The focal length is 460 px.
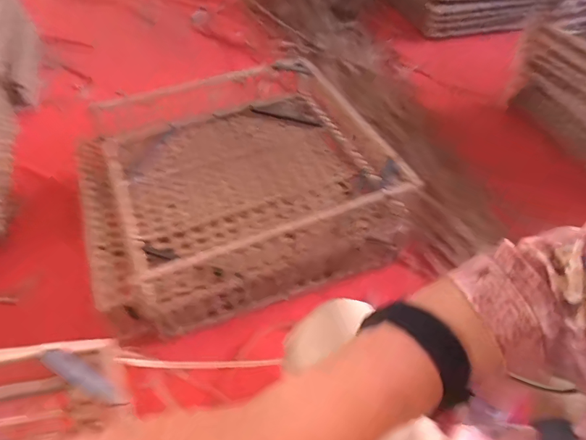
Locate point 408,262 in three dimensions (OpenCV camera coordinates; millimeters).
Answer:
(329, 120, 1295)

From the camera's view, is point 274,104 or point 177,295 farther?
point 274,104

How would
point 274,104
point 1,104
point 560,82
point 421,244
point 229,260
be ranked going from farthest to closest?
point 560,82, point 1,104, point 274,104, point 421,244, point 229,260

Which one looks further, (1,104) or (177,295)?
(1,104)

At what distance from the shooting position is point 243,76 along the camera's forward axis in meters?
1.66

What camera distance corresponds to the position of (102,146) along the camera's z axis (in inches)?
52.47

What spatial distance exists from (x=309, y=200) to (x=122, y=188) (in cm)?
51.0

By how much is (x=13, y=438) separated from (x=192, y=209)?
0.64m

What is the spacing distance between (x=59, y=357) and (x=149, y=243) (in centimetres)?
45.3

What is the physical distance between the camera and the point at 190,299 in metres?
0.99

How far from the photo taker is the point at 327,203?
127.4 cm

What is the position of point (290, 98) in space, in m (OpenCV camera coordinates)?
(-0.007, -0.413, 1.547)

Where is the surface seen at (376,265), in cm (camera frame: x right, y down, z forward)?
(23.3, 12.7, 126.9)

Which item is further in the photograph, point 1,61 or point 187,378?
point 1,61

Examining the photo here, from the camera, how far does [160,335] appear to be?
3.642 feet

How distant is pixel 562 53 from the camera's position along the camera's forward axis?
2.24 m

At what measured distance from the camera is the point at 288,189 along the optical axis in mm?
1278

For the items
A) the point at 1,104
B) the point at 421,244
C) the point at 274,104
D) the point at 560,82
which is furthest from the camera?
the point at 560,82

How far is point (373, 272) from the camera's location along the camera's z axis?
1.27m

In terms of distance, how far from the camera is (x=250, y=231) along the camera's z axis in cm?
115.3

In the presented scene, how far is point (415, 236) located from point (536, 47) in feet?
4.93

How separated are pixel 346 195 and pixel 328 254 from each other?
209mm

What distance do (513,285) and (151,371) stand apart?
0.73 metres
